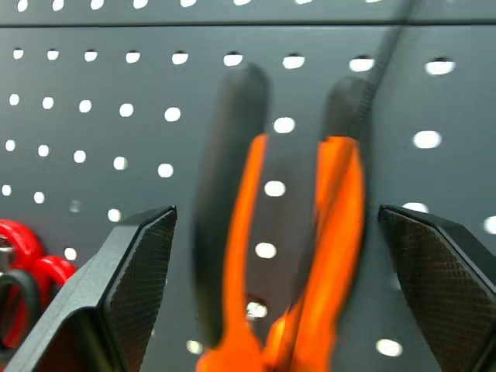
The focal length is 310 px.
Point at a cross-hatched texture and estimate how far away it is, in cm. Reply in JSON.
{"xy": [136, 294], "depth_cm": 6.9}
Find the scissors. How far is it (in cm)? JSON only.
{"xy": [32, 274], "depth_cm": 13.8}
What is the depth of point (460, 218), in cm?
10.0
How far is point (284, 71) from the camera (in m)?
0.116
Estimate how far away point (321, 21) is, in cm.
11.3
